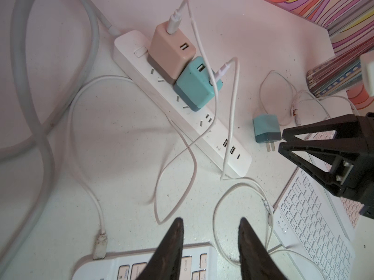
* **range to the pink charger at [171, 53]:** 16.2 cm.
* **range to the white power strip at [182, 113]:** 19.7 cm.
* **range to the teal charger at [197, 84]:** 16.8 cm.
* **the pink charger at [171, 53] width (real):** 5.0 cm.
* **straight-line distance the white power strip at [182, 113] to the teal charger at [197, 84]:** 4.4 cm.
